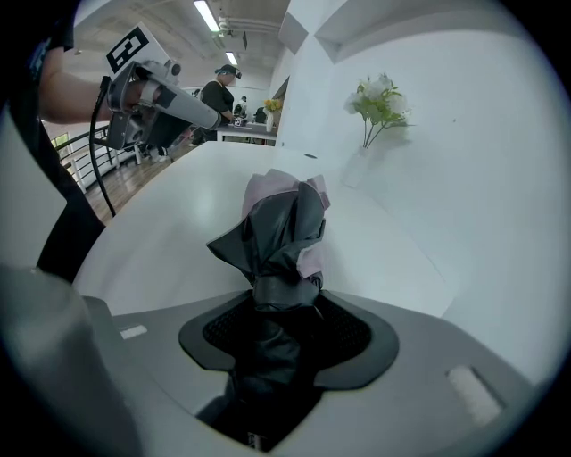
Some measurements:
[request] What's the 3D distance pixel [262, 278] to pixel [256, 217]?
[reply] Roughly 4.6 cm.
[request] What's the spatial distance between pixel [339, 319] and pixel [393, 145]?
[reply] Roughly 44.3 cm.
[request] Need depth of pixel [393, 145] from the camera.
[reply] Roughly 28.8 cm.
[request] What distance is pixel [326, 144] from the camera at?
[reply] Roughly 63.0 cm.
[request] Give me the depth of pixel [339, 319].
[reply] Roughly 7.8 cm.
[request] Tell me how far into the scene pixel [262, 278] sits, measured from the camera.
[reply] Roughly 9.3 cm.
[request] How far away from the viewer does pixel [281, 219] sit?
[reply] Roughly 10.3 cm.
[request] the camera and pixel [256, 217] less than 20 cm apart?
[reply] Yes.
